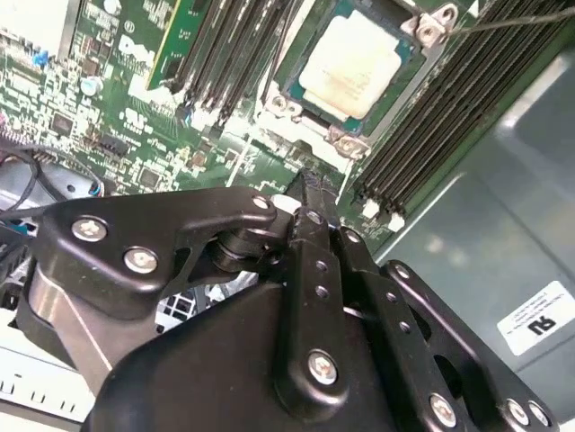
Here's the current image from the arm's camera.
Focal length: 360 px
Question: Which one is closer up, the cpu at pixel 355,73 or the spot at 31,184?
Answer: the cpu at pixel 355,73

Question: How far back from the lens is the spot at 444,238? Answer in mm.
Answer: 205 millimetres

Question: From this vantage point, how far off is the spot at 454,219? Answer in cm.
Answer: 20.5 centimetres

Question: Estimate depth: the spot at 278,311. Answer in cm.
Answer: 7.8 centimetres

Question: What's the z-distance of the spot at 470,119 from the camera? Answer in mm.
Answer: 202 millimetres

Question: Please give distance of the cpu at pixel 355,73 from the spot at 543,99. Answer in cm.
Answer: 10.2 centimetres

